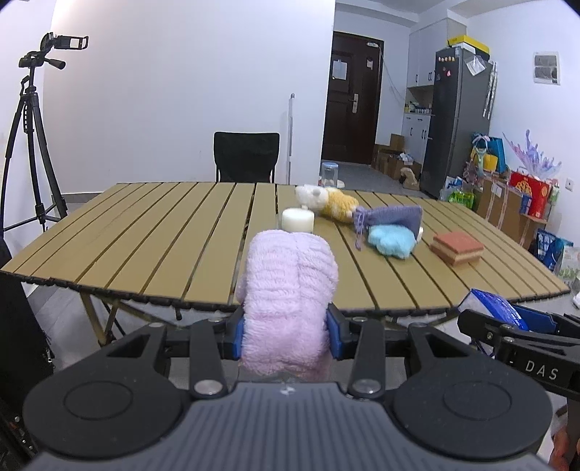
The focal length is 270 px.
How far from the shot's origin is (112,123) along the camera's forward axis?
65.87 inches

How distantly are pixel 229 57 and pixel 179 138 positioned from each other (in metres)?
0.710

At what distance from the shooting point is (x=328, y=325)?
123mm

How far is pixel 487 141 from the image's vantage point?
2020 millimetres

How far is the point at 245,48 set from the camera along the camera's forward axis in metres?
1.531

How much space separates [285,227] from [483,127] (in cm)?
304.5

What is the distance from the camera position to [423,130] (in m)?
3.309

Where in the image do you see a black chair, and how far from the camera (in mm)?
(247,156), 1435 mm

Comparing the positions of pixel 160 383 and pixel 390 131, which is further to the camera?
pixel 390 131

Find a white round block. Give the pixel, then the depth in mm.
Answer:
[298, 220], 488 mm

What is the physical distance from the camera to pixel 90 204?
23.28 inches

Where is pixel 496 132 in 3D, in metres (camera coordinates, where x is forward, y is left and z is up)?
(2.119, -2.267, 1.208)

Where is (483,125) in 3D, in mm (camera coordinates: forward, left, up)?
(2220, -2149, 1295)

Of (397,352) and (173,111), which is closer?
(397,352)

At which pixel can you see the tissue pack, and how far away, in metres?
(497,308), 0.148 metres

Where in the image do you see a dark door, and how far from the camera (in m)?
(350, 98), 3.754 m

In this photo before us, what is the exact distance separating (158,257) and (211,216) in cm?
18.6

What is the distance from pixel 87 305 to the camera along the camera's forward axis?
0.375m

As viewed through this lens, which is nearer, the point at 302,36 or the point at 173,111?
the point at 302,36

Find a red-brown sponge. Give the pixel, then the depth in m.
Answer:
(458, 247), 0.423 m

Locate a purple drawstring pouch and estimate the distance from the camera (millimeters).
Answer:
[392, 216], 462 millimeters

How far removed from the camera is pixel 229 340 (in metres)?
0.100

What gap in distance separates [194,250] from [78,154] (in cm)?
228.0
